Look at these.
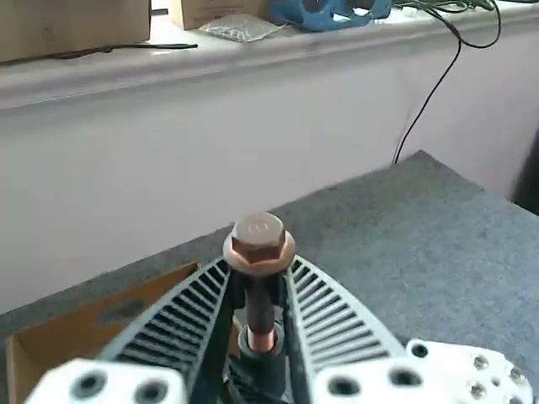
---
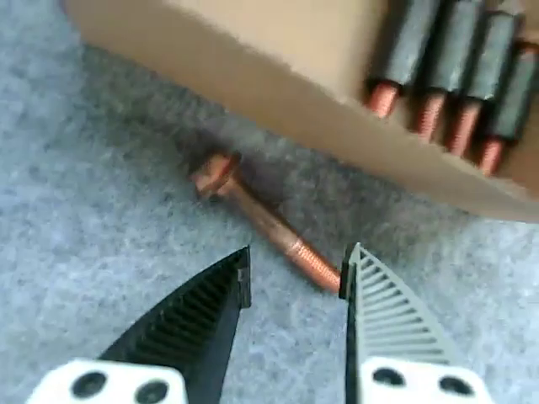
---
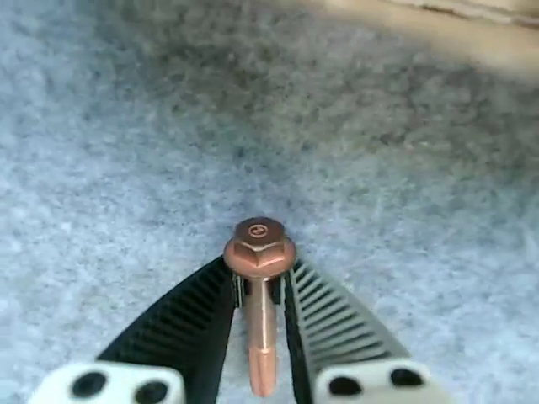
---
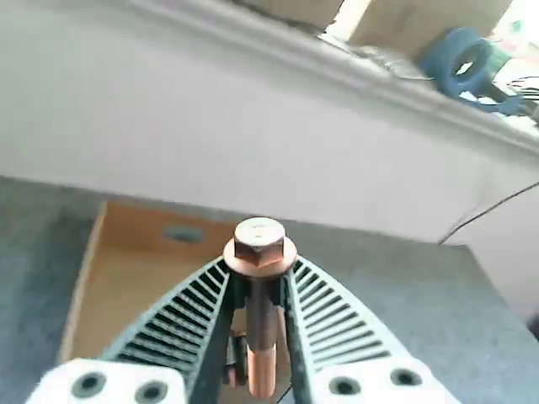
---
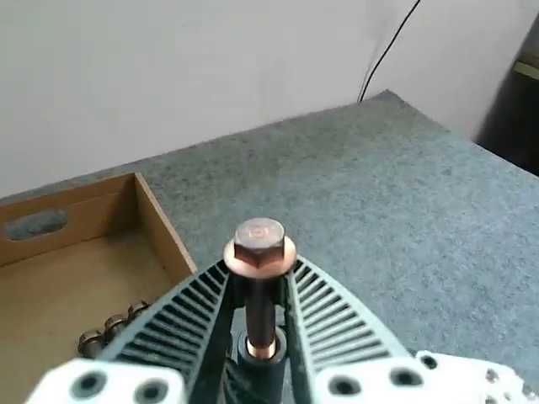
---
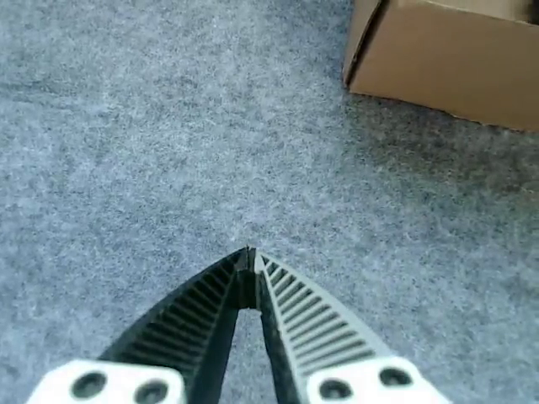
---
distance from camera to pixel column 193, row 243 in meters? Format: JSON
{"answer_m": 0.151}
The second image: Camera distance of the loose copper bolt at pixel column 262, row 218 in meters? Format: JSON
{"answer_m": 0.135}
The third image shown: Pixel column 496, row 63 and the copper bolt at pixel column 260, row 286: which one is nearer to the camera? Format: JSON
{"answer": "pixel column 496, row 63"}
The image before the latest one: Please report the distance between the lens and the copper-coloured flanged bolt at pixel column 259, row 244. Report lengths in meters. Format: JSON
{"answer_m": 0.112}
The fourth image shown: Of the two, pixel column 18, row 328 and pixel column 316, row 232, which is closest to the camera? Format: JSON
{"answer": "pixel column 18, row 328"}
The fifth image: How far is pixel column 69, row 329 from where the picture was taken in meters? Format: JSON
{"answer_m": 0.299}
